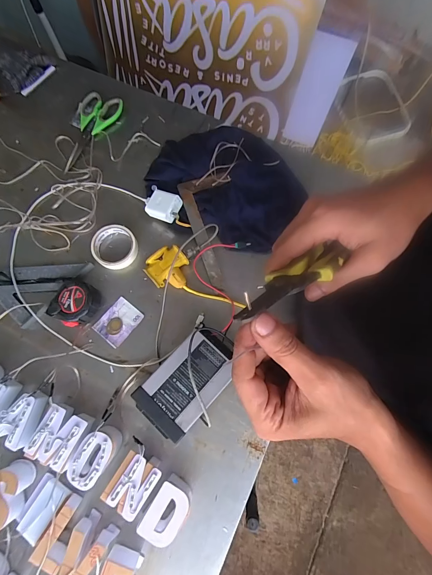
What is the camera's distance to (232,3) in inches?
42.86

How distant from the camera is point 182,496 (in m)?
0.461

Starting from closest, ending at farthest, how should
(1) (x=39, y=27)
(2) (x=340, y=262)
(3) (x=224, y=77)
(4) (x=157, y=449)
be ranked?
(2) (x=340, y=262) < (4) (x=157, y=449) < (3) (x=224, y=77) < (1) (x=39, y=27)

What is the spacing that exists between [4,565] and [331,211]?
70.3cm

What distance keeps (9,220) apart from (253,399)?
0.663 meters

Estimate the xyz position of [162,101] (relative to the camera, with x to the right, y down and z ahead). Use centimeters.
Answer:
(-13.3, -46.4, 72.2)

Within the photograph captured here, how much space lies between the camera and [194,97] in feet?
4.619

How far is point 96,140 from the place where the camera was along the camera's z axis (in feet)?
2.290

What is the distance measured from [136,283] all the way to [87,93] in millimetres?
521

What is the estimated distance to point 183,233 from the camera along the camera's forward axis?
639 millimetres

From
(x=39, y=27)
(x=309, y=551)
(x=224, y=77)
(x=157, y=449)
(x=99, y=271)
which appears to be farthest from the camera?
(x=39, y=27)

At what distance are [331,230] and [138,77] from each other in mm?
1593

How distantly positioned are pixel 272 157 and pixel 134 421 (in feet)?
1.994

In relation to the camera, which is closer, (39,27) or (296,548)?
(296,548)

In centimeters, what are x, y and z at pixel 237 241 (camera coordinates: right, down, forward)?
(4.5, -9.7, 60.5)

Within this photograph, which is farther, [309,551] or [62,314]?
[309,551]

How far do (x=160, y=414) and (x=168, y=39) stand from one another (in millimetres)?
1543

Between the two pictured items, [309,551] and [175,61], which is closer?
[309,551]

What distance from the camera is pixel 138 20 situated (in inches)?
50.31

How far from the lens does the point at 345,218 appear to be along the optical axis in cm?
22.7

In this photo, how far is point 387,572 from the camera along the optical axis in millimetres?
1118

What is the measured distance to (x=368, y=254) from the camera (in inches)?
9.04

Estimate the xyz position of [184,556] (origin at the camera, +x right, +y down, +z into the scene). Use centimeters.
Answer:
(-5.2, 44.2, 47.6)
